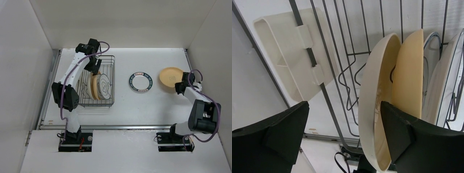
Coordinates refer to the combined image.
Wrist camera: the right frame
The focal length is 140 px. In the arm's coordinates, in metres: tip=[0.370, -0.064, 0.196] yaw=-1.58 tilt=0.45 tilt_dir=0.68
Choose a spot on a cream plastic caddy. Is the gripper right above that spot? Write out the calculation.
Cream plastic caddy: pixel (286, 54)
Going straight down, the gripper lands at: (370, 56)
Offset right in the image ≈ -0.086 m
Offset up in the image ≈ 0.037 m
Image right, in the arm's axes = (cos(yaw), sin(yaw)) = (cos(-1.58), sin(-1.58)) = (-0.009, -1.000)
Image up, in the arm's axes = (-sin(yaw), cos(yaw)) = (1.000, -0.009)
Move = offset right · image right + offset up · image up = -0.086 · (-0.009, -1.000) + 0.037 · (1.000, -0.009) = (0.038, 0.086) m
Target = tip + move = (0.370, -0.064) + (0.038, 0.086) = (0.408, 0.022) m
Length of the move = √(0.038² + 0.086²) = 0.094 m
Lined up (within 0.02 m)? 0.094 ≥ 0.02, so no
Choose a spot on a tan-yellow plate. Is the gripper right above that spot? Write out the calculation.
Tan-yellow plate: pixel (410, 75)
Going straight down, the gripper lands at: (370, 56)
Offset right in the image ≈ 0.059 m
Offset up in the image ≈ 0.036 m (as if seen from straight overhead; perspective puts the point's pixel below the landing spot)
Image right, in the arm's axes = (cos(yaw), sin(yaw)) = (cos(-1.58), sin(-1.58)) = (-0.009, -1.000)
Image up, in the arm's axes = (-sin(yaw), cos(yaw)) = (1.000, -0.009)
Move = offset right · image right + offset up · image up = 0.059 · (-0.009, -1.000) + 0.036 · (1.000, -0.009) = (0.035, -0.059) m
Target = tip + move = (0.370, -0.064) + (0.035, -0.059) = (0.405, -0.123) m
Length of the move = √(0.035² + (-0.059)²) = 0.069 m
Lined up (within 0.02 m)? 0.069 ≥ 0.02, so no
